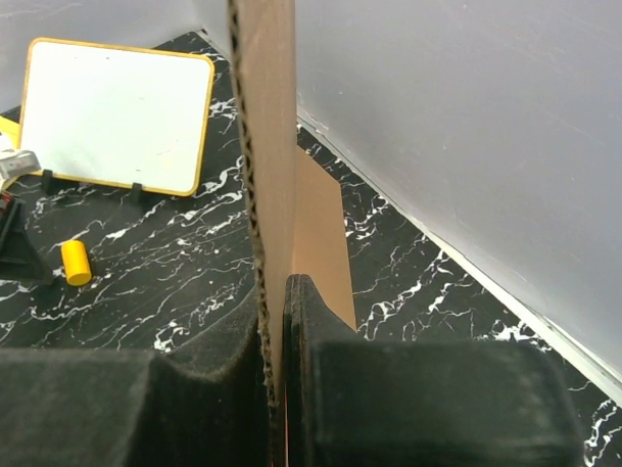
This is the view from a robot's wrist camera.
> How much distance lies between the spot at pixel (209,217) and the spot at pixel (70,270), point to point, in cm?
about 20.0 cm
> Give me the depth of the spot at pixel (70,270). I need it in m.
about 0.531 m
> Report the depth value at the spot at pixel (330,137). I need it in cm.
about 69.5 cm
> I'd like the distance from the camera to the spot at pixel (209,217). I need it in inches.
about 24.1 in
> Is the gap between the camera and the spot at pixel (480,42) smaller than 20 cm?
no
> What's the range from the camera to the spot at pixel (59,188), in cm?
about 64.0 cm
